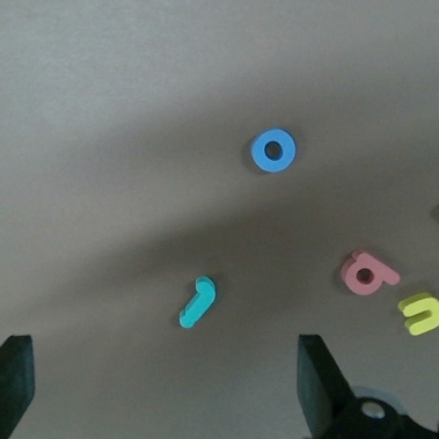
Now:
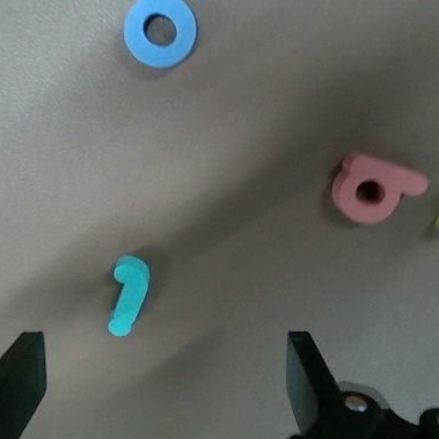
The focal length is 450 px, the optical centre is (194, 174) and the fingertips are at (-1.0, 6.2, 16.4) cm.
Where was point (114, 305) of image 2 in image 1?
[186, 306]
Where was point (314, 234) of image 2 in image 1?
[324, 292]
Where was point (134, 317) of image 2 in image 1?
[198, 318]
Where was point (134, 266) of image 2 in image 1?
[210, 285]
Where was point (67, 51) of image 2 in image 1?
[216, 147]
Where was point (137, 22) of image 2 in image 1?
[262, 143]
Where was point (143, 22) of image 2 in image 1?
[265, 144]
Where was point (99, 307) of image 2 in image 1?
[174, 304]
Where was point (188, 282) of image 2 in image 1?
[237, 303]
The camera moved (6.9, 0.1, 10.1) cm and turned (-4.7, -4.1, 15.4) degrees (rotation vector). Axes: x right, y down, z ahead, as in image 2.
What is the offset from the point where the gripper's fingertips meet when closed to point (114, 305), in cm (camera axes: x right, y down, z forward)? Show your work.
Same point in image 1: (186, 306)
Lens distortion: small
Corrected for the turn = (186, 306) rotated by (4.7, 4.1, -15.4) degrees = (248, 261)
Shift in x = 248 - 114 = 134 px
Pixels from centre = 248 - 194 = 54 px
Depth = (focal length * move right - pixels from centre * move ahead) / shift = (450 * 6.9 - 54 * 10.1) / 134 = (3105 - 545.4) / 134 = 2559.6 / 134 = 19.1 cm
Right of the camera = (x - centre x) * depth / focal length = (114 - 194) * 19.1 / 450 = -3.4 cm
Down from the camera = (y - centre y) * depth / focal length = (305 - 174) * 19.1 / 450 = 5.6 cm
Offset = (right, down, depth) - fingertips = (-3.4, 5.6, 19.1) - (-1.0, 6.2, 16.4) = (-2.4, -0.6, 2.7) cm
Is that point where the fingertips would close? no
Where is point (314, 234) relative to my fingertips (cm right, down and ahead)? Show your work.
Same point in image 1: (324, 292)
Lens distortion: small
Corrected for the turn = (324, 292) rotated by (4.7, 4.1, -15.4) degrees = (379, 213)
Shift in x = 379 - 314 = 65 px
Pixels from centre = 379 - 194 = 185 px
Depth = (focal length * move right - pixels from centre * move ahead) / shift = (450 * 6.9 - 185 * 10.1) / 65 = (3105 - 1868.5) / 65 = 1236.5 / 65 = 19.0 cm
Right of the camera = (x - centre x) * depth / focal length = (314 - 194) * 19.0 / 450 = 5.1 cm
Down from the camera = (y - centre y) * depth / focal length = (234 - 174) * 19.0 / 450 = 2.5 cm
Offset = (right, down, depth) - fingertips = (5.1, 2.5, 19.0) - (-1.0, 6.2, 16.4) = (6.1, -3.7, 2.6) cm
Is that point where the fingertips would close? no
